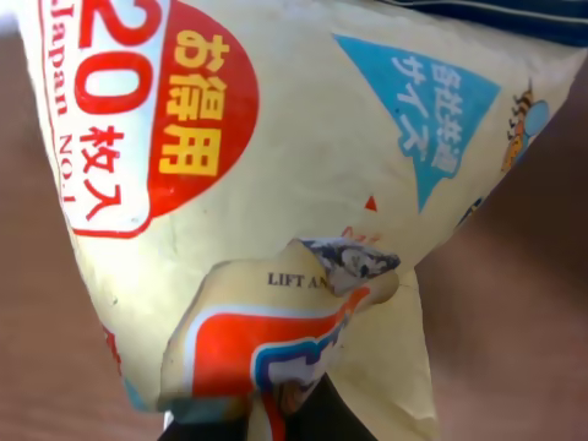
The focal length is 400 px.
**What depth does the camera see the surface at column 14, row 287 at, in cm?**
about 24.3 centimetres

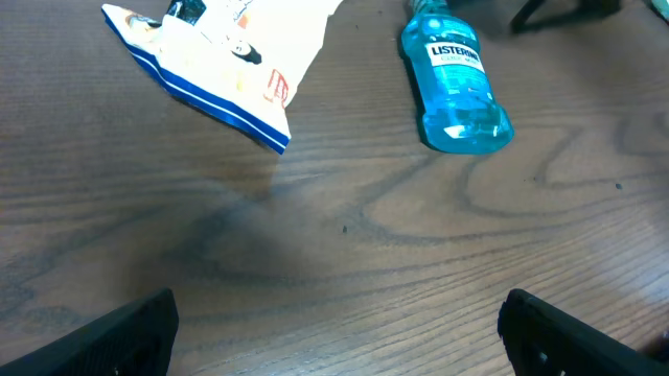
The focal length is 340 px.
**What depth does the camera see the mouthwash bottle at column 451, row 85 at, in cm?**
about 27.1 centimetres

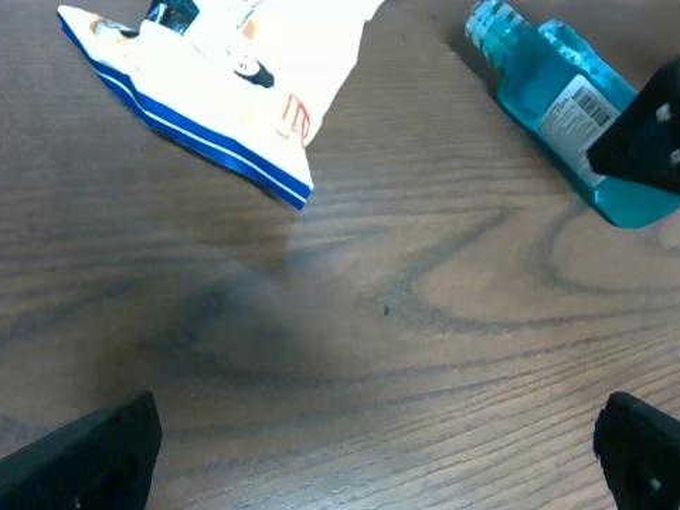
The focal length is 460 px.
**What depth does the camera see the bottle at column 564, row 115 at, in cm?**
about 27.5 centimetres

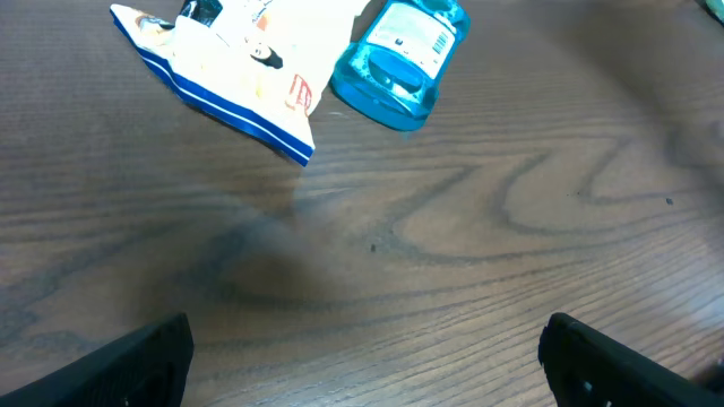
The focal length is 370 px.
**What depth does the camera see the surface at column 75, row 390 at, in cm?**
about 6.2 centimetres

